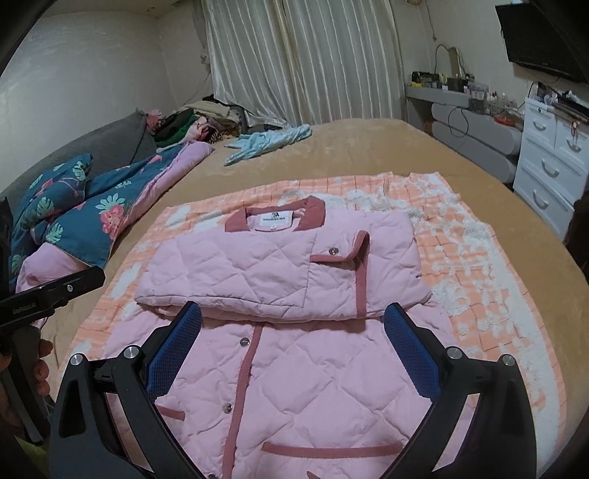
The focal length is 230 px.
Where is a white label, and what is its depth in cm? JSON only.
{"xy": [279, 218], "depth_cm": 52.4}
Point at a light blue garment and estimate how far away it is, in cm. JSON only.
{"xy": [252, 145], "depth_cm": 116.8}
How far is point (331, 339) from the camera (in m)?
0.264
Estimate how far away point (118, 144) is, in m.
1.361
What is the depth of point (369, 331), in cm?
26.5
